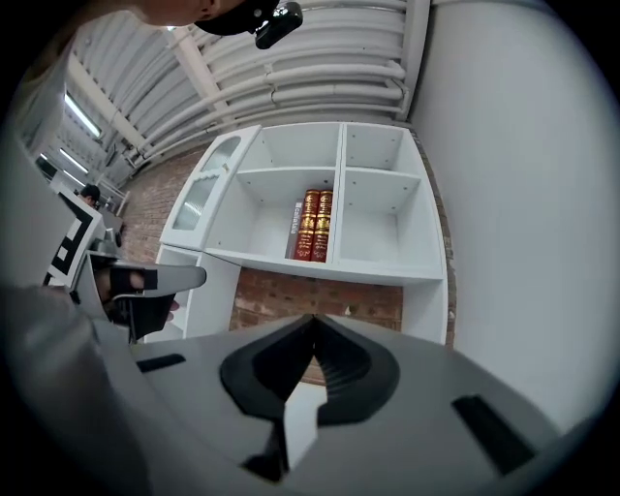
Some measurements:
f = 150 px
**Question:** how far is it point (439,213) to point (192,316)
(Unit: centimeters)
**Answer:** That's roughly 118.3 centimeters.

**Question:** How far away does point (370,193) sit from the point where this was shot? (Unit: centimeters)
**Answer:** It's roughly 51.0 centimeters from the lens.

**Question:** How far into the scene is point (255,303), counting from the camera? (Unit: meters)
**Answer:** Roughly 0.636 meters from the viewpoint.

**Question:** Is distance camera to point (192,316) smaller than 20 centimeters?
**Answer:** No

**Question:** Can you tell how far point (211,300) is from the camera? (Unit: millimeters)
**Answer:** Looks like 443 millimeters.

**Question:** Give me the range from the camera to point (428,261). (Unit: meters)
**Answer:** 0.348 meters or so.

